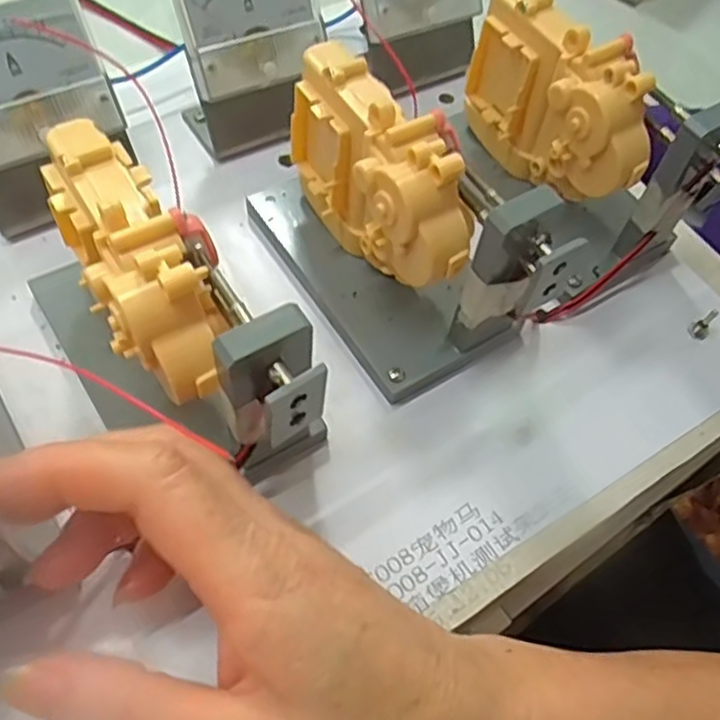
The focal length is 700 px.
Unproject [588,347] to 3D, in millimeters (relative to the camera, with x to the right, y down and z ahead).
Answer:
(101, -6, 308)

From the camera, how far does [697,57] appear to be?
0.53 m

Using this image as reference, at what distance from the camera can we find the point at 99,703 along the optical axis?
0.541 feet

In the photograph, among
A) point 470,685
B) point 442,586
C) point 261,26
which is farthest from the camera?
point 261,26

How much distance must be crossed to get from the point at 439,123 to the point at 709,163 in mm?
112

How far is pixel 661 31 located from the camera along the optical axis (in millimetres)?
550

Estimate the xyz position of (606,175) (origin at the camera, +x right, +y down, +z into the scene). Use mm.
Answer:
(102, -76, 290)

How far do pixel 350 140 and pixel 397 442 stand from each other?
0.384 ft

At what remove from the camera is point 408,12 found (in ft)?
1.18

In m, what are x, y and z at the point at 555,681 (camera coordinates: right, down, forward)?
(0.059, 0.097, 0.205)

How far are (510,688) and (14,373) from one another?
216mm

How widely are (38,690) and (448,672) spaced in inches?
4.03

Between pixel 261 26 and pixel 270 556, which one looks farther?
pixel 261 26

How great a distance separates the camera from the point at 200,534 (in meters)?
0.17

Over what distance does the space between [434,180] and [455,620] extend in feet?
0.50

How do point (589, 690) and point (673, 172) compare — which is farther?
point (673, 172)

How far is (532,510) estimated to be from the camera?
0.26m

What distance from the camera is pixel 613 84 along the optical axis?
10.89 inches

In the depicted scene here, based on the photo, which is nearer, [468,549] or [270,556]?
[270,556]

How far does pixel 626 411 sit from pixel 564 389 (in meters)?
0.03

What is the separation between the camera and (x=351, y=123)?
0.27 meters

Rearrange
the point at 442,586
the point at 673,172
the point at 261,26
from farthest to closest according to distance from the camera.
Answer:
the point at 261,26
the point at 673,172
the point at 442,586

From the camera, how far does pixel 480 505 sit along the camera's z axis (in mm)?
264
